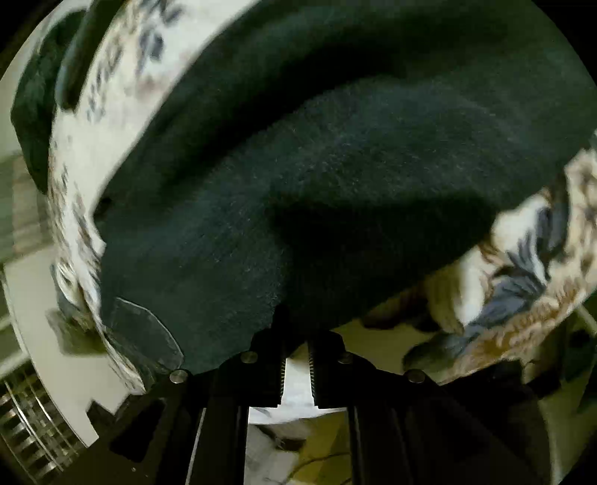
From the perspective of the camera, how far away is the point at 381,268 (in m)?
0.091

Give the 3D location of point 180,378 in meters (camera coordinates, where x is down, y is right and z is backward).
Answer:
(0.044, -0.039, -0.065)

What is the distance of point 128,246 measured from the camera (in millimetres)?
149

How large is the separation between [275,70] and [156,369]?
30.1 centimetres

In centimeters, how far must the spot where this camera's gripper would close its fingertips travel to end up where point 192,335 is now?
8.4

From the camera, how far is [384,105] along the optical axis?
2.84 inches

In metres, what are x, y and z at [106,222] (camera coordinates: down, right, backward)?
(-0.028, -0.172, -0.158)

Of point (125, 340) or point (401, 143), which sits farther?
point (125, 340)

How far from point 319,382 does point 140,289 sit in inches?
6.69

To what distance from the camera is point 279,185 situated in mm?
97

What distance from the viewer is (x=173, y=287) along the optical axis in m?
0.143

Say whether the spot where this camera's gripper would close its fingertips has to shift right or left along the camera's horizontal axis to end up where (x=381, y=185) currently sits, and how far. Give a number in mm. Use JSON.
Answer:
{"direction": "right", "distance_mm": 33}

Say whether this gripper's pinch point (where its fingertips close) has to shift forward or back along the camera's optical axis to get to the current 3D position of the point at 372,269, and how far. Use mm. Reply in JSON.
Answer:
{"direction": "back", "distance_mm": 37}

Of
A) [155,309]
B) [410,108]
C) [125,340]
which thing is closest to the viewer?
[410,108]

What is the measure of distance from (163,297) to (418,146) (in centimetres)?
18.4

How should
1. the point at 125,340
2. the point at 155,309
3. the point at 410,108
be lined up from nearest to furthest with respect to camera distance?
the point at 410,108 → the point at 155,309 → the point at 125,340

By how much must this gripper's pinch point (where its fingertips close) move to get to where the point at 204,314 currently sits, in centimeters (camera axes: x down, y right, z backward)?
(0.3, -5.9, -0.8)

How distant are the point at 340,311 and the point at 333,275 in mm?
17

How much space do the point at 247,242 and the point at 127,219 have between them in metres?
0.116

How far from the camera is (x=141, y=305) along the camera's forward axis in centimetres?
17.3

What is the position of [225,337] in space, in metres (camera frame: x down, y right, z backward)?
(0.054, -0.043, -0.136)

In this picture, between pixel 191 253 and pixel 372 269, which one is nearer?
pixel 372 269

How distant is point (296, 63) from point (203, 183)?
7.8 cm

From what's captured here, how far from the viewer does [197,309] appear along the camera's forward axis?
139mm

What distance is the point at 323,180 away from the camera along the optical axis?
8.9cm

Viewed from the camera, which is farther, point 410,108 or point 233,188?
point 233,188

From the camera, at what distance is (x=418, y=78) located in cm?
6.4
